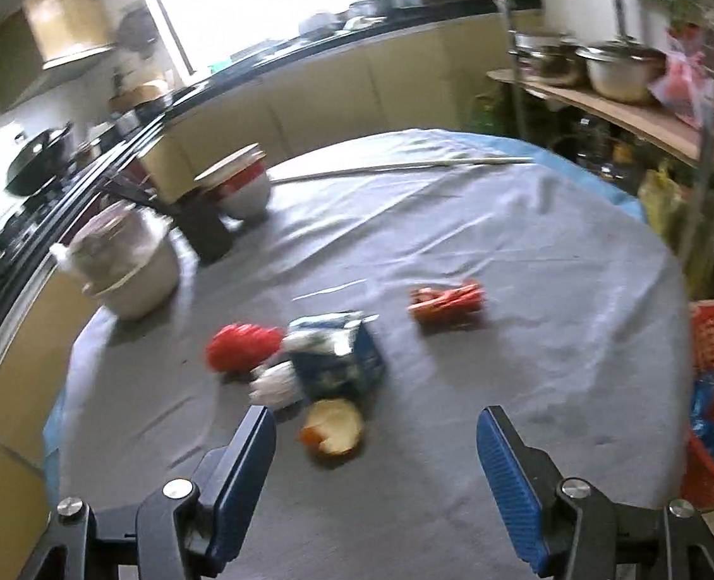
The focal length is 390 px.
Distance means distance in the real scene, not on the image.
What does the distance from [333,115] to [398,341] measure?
139.4 centimetres

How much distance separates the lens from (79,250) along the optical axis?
45.9 cm

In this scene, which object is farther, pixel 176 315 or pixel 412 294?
pixel 176 315

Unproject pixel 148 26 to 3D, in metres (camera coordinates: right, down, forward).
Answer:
(-1.115, -1.415, 1.485)

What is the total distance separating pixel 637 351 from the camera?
0.26 metres

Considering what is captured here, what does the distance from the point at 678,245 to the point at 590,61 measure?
462 millimetres

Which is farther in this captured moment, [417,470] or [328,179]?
[328,179]

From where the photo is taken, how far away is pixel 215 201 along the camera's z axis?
22.50 inches

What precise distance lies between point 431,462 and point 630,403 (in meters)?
0.16

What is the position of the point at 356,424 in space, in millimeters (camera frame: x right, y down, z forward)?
(-1, 105, 291)

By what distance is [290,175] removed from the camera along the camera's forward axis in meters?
0.73

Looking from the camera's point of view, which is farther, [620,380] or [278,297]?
[278,297]

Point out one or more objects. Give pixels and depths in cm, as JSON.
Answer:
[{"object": "covered pot", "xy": [130, 271], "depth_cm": 48.4}, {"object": "dark holder", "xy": [203, 224], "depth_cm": 56.0}, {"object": "grey-clothed table", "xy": [437, 271], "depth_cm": 41.0}, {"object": "long thin rod", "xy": [478, 161], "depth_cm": 56.0}]

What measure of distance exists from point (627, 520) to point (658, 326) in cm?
29.0

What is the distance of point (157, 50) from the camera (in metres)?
1.59

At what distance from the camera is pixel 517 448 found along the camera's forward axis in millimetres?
90

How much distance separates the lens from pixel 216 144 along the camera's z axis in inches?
58.92

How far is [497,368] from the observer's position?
0.997ft
